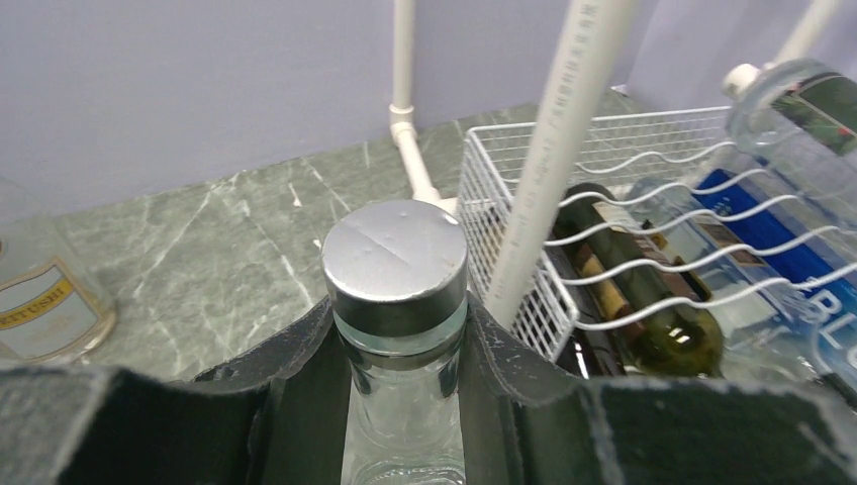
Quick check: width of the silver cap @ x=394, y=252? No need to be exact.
~3cm
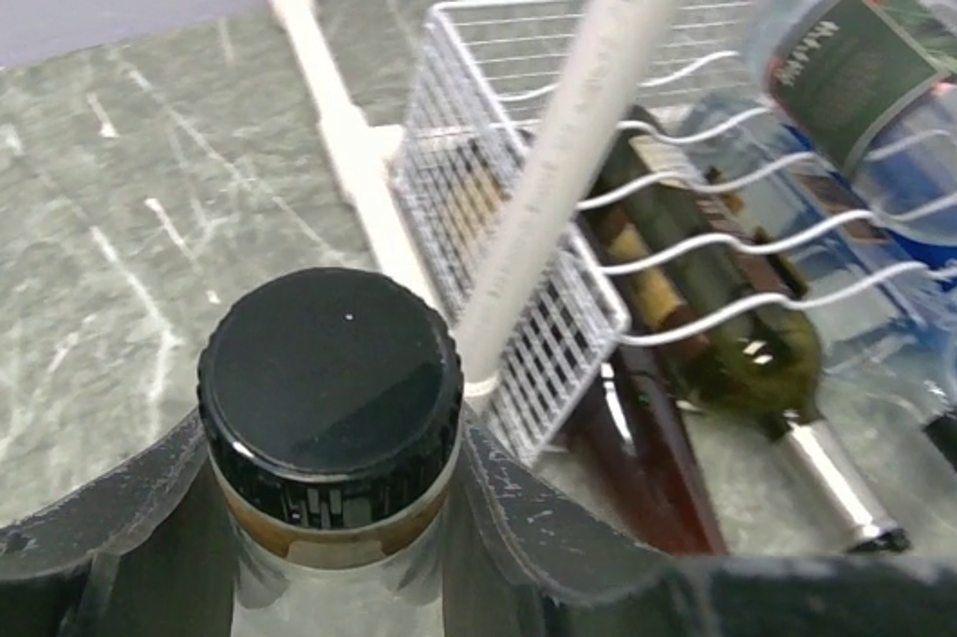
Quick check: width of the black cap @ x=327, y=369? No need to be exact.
~3cm
